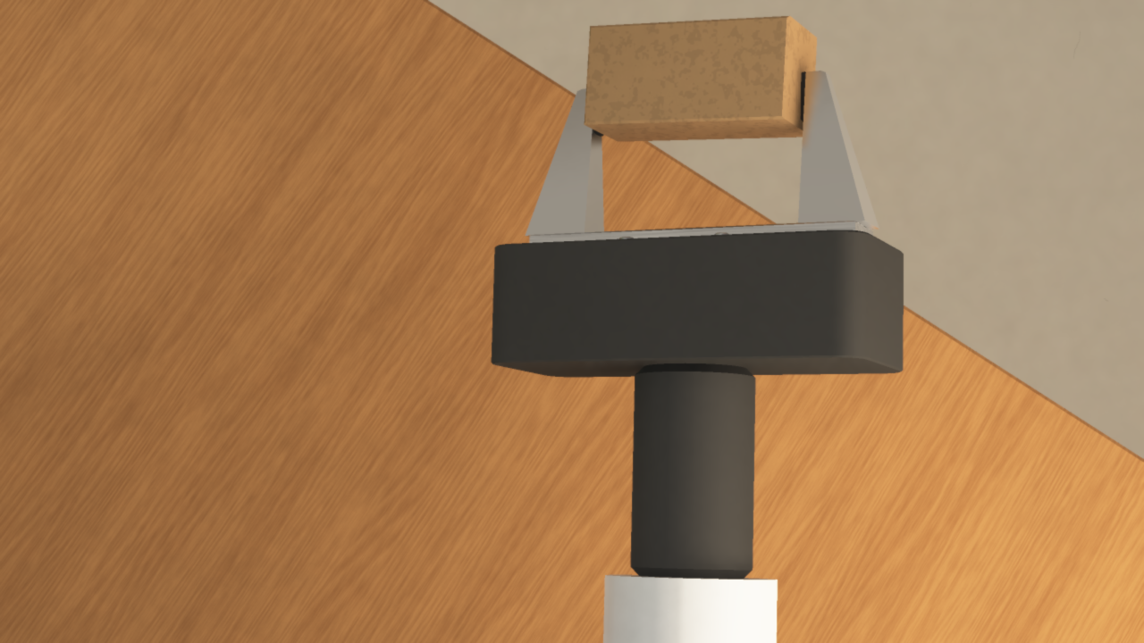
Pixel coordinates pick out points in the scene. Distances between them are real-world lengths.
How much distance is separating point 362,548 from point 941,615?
0.841 ft

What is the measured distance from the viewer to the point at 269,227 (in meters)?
0.885

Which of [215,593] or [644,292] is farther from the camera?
[215,593]

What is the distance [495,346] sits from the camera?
26.67 inches

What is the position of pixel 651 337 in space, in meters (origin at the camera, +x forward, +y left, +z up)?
(0.653, -0.026, -0.005)

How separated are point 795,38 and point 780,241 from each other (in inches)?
2.97

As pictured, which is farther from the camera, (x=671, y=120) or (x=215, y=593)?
(x=215, y=593)

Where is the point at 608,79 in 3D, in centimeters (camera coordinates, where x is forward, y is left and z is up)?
(68.5, -1.2, 8.3)

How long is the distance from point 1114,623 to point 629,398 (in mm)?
237

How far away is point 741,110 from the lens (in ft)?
2.177

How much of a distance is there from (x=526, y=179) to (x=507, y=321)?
0.233 meters

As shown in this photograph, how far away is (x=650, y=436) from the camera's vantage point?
0.661 meters

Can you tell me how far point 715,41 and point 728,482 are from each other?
0.148m

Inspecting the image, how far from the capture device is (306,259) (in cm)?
88.3

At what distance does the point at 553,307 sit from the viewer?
26.32 inches

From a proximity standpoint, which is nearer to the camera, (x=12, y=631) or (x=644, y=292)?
(x=644, y=292)

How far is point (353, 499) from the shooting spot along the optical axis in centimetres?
86.6

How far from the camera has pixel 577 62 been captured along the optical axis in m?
1.843

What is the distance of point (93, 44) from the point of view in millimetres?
893

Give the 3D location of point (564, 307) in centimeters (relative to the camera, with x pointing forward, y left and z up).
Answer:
(66.7, 0.3, 0.5)

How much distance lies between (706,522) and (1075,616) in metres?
0.301
